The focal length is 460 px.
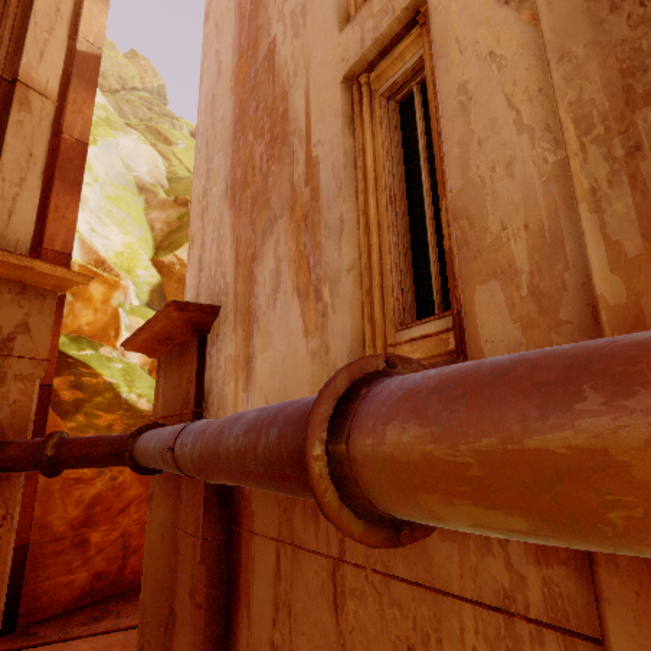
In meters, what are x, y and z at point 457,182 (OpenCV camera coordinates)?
(0.93, -1.01, 3.09)

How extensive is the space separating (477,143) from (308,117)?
280cm

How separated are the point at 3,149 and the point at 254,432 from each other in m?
9.93

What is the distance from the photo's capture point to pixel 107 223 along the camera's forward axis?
70.2ft

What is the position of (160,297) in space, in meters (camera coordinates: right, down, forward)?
(-7.65, -1.42, 22.64)

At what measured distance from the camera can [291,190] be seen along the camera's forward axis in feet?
17.6

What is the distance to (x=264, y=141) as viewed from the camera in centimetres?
629

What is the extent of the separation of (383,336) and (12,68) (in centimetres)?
1081

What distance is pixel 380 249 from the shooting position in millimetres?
4136

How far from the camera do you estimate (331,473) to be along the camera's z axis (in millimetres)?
1764

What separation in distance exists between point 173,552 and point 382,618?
474 centimetres

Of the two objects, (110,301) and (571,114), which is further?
(110,301)

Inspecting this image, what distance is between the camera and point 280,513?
4.67 metres

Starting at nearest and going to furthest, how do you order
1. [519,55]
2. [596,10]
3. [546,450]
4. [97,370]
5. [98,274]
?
[546,450], [596,10], [519,55], [97,370], [98,274]

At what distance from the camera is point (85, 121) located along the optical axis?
15.5 meters

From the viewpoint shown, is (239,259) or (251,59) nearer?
(239,259)

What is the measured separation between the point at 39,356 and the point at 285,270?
21.9 feet

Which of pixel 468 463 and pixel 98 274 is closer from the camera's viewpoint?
pixel 468 463

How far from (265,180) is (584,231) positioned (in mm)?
4706

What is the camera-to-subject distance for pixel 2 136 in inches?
378

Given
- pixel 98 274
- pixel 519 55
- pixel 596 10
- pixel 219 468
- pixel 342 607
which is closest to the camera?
pixel 596 10

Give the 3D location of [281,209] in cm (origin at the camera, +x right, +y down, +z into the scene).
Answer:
(-51, -142, 556)

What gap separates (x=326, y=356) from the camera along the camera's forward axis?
172 inches
